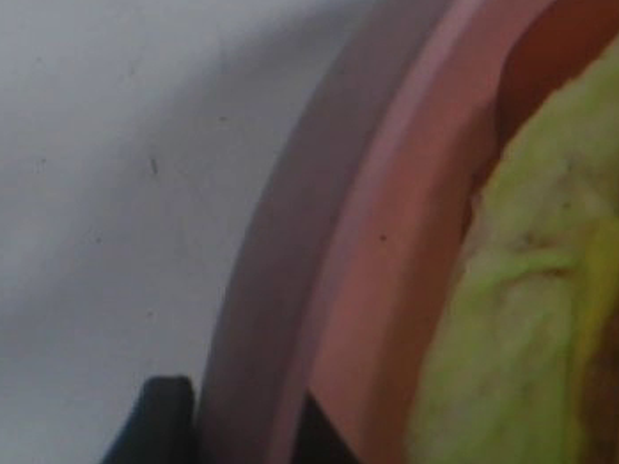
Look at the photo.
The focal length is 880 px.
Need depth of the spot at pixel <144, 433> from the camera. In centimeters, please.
9.7 cm.

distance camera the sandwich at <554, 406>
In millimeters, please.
128 mm.

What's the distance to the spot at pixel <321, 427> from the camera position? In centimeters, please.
10.1 cm.

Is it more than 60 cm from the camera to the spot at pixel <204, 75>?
No.

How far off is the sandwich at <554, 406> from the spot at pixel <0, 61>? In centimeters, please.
16.3 cm.

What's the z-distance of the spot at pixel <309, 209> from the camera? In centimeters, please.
9.3 cm.

